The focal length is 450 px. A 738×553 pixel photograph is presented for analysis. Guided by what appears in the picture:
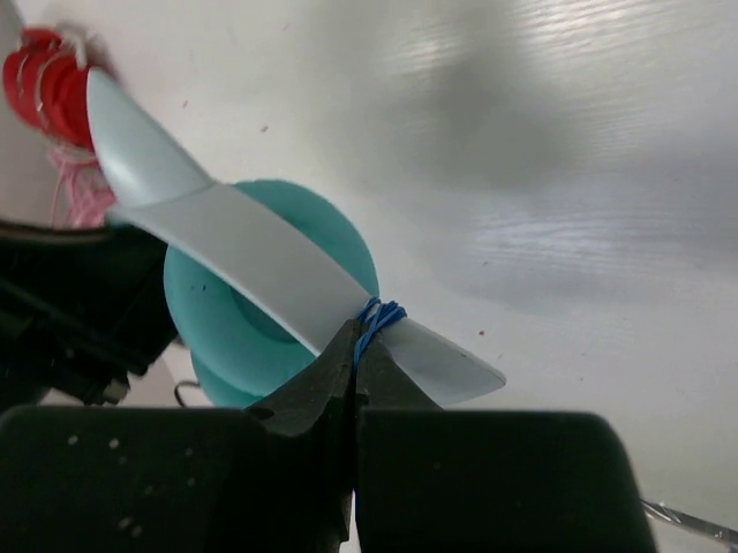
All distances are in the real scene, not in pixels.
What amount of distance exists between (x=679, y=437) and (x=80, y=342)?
339 millimetres

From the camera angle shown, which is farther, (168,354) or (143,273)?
(168,354)

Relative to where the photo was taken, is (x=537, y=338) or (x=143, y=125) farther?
(x=537, y=338)

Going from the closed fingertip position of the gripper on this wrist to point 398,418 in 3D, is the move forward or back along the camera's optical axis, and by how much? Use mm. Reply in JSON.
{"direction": "back", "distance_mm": 116}

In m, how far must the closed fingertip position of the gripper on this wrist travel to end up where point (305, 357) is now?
0.035

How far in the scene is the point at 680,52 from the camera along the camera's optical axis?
0.197 meters

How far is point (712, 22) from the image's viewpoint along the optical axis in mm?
187

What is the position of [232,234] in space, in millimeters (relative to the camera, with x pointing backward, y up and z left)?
(-153, 13, 50)

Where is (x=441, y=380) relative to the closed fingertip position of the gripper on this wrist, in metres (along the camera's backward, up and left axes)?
(-0.003, -0.017, -0.027)

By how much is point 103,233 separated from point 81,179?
0.454 m

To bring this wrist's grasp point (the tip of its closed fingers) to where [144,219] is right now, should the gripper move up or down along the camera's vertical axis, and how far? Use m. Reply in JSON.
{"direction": "up", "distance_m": 0.037}

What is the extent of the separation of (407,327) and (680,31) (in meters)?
0.177

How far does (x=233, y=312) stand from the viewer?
0.579ft

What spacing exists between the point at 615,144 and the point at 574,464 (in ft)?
0.785

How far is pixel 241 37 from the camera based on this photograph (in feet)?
1.131

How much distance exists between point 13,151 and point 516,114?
0.684m

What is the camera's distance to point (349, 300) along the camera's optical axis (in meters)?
0.159

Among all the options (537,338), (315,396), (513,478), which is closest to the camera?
(513,478)

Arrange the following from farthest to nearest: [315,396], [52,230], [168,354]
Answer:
1. [168,354]
2. [52,230]
3. [315,396]

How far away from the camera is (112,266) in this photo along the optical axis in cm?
19.0

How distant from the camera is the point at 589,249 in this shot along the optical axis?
0.263 m

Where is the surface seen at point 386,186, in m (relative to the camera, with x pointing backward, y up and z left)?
(-0.330, 0.064, -0.006)

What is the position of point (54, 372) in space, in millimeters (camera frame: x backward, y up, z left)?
(-183, -41, 133)

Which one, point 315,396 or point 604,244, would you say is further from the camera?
point 604,244

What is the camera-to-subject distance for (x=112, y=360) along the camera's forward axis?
0.191 metres

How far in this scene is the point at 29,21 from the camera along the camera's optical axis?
52.4cm

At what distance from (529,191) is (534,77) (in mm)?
63
